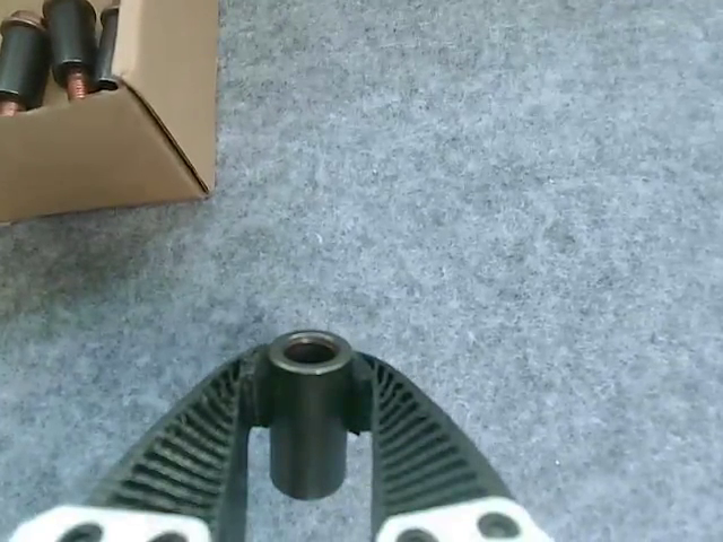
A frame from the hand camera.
From the camera's point of view, which is nearer: the cardboard box near (124, 136) or the black sleeve near (306, 412)? Return JSON.

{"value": "black sleeve"}

Give me the depth of the point at (60, 449). (Unit: centimetres) Return JSON.

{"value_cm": 17.2}

How far does the black sleeve near (306, 412) sit from the point at (414, 242) in centimetres? Return JSON.

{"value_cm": 9.3}

Is the point at (109, 142) at a shallower depth than the point at (414, 242)? Return JSON.

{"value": true}

The point at (593, 403) closer than 8 cm to the lens? Return JSON.

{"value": false}

How much deeper does the point at (356, 337) sit in the image than the point at (444, 499) in centimetres? Return JSON.

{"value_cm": 9.6}

is the camera less than 20 cm away from the point at (318, 398)
Return JSON.

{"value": true}

